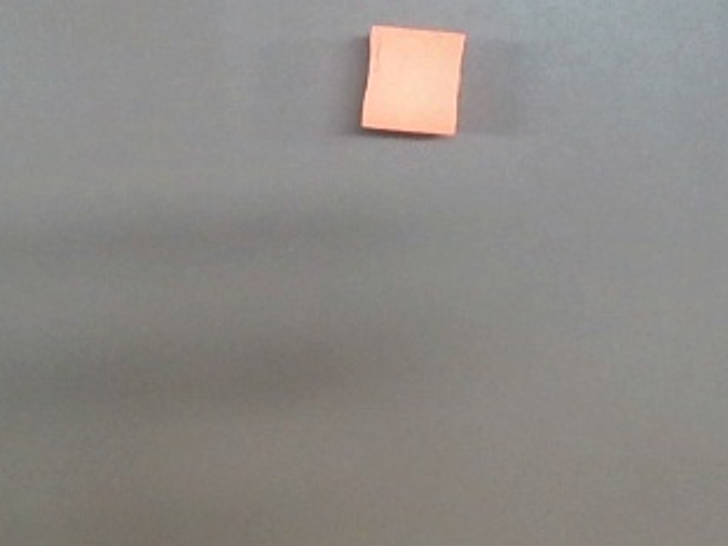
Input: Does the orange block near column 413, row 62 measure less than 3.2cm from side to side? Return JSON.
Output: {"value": false}
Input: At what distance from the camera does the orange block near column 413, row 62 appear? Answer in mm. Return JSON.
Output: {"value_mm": 571}
